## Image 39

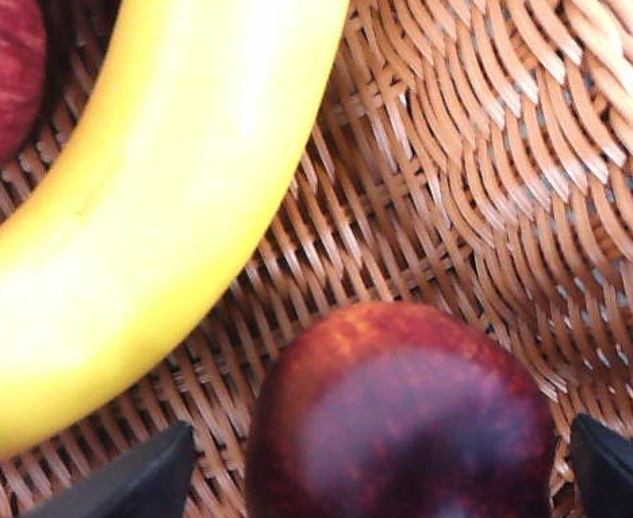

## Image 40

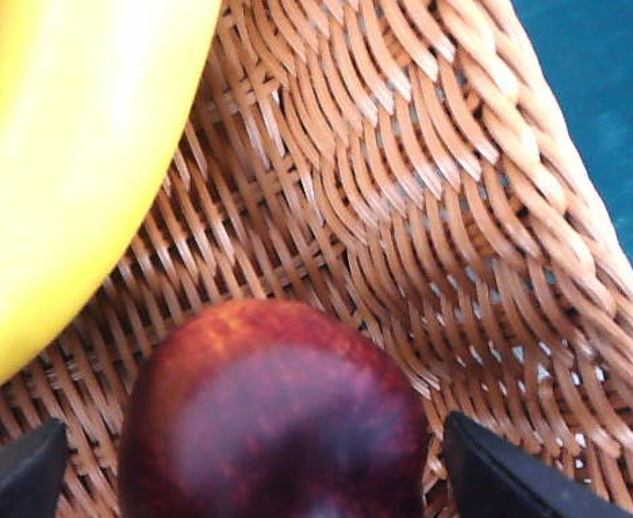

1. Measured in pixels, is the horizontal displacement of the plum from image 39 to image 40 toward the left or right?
Left.
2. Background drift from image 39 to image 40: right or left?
Left.
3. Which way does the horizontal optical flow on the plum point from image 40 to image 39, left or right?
Right.
